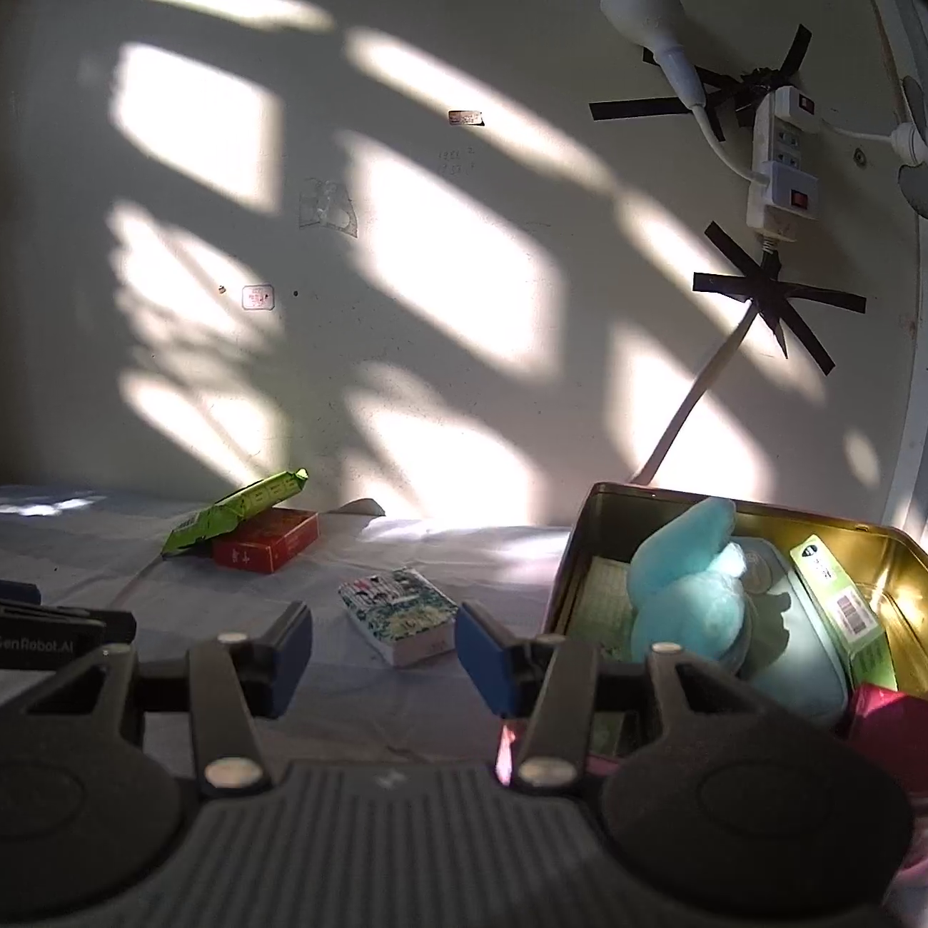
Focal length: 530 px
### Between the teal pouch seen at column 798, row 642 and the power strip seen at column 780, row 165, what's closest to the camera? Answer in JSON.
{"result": "teal pouch"}

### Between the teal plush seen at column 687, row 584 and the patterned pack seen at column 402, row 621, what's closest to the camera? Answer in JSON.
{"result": "teal plush"}

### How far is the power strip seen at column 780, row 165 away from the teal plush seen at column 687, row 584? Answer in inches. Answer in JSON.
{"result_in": 14.9}

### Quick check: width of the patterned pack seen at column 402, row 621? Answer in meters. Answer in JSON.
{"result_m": 0.059}

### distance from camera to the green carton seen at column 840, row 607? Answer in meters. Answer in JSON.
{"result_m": 0.235}

